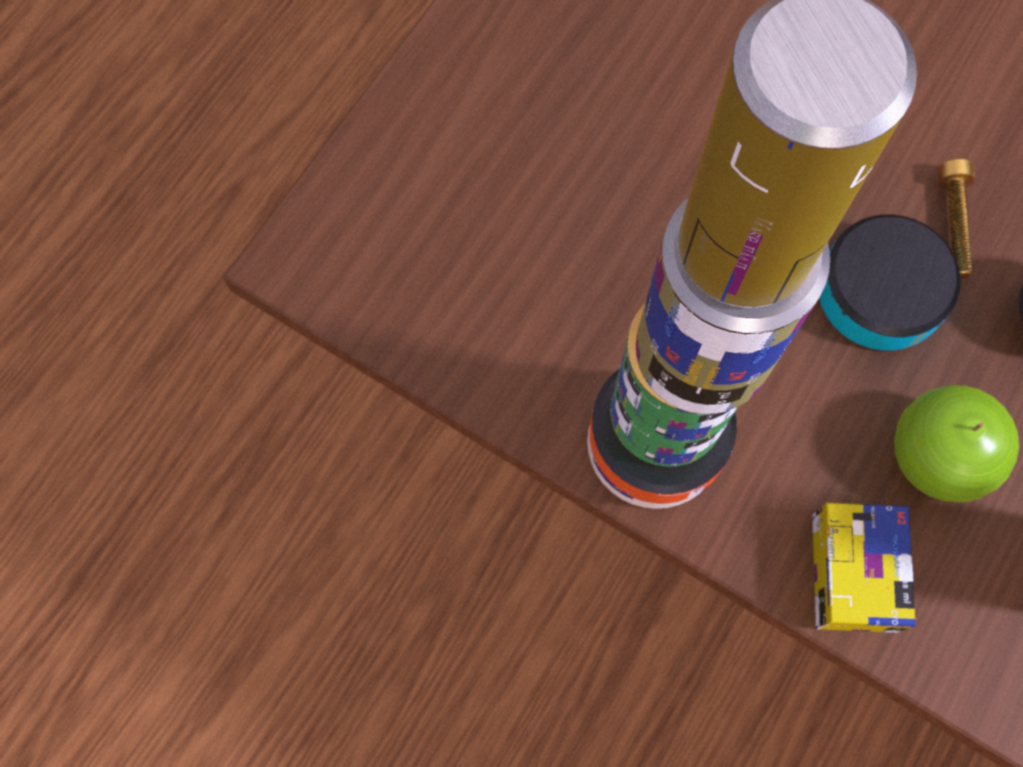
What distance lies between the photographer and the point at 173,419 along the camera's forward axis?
1.495 m

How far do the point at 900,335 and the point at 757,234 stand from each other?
1.300ft

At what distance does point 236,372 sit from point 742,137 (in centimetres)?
122.4

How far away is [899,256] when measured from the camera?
777 millimetres

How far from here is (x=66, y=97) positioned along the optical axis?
1632mm

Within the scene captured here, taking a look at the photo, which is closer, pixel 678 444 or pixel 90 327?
pixel 678 444

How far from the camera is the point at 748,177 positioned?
1.234 feet

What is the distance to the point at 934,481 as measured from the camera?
72.2cm

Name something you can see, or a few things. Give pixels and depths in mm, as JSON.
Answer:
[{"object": "bolt", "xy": [956, 185], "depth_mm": 813}, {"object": "can", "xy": [890, 282], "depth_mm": 772}]

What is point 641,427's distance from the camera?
64.5 cm

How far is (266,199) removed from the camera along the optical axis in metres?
1.585

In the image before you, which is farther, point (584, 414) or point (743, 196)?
point (584, 414)

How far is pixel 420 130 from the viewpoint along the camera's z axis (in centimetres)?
84.5

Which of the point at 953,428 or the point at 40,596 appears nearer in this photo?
the point at 953,428

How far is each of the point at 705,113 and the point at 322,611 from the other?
817mm

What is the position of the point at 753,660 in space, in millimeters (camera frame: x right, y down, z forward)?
(280, 320, 1406)

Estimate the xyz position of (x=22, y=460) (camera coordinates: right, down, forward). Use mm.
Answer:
(-596, 94, 1480)

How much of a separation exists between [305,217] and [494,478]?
69.6 cm
